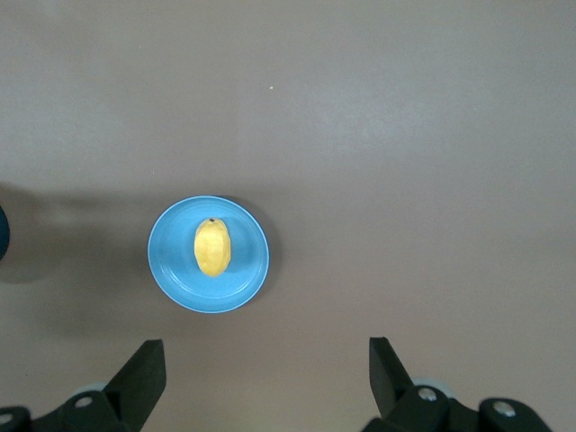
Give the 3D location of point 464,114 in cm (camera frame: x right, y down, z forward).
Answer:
(26.8, -15.8, 53.1)

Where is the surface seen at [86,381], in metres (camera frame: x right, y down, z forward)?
(-0.375, 0.302, 0.636)

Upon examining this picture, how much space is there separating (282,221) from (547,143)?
432mm

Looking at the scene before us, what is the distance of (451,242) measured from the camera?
1.865 ft

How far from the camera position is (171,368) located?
2.052 feet

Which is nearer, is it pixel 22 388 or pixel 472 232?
pixel 472 232

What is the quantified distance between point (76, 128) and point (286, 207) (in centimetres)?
35.9

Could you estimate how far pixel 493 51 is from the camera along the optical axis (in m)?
0.51

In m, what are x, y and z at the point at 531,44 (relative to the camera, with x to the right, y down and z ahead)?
(0.357, -0.256, 0.510)

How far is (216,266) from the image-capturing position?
521 millimetres

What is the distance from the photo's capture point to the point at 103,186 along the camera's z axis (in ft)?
1.87

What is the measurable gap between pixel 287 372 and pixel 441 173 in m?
0.43

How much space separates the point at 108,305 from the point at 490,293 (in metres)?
0.66

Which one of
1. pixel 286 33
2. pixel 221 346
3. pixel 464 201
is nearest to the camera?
pixel 286 33

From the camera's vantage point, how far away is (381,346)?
13.6 centimetres

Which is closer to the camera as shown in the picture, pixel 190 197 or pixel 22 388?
pixel 190 197

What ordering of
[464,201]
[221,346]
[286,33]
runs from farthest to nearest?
[221,346] → [464,201] → [286,33]

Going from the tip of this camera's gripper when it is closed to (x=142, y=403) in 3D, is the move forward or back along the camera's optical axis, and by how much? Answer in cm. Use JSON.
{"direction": "back", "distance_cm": 3.8}

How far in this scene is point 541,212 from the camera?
555mm

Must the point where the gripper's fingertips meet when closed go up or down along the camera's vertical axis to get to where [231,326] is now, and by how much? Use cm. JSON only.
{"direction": "down", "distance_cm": 13.0}

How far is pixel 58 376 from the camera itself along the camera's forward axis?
63.6 cm

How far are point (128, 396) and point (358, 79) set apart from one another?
0.52 metres

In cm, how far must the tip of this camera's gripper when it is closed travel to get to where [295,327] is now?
45.9

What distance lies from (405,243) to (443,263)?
0.07 m

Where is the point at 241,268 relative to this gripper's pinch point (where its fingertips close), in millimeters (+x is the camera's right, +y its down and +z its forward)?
(-70, 25, 414)

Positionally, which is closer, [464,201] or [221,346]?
[464,201]

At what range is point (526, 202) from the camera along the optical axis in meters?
0.55
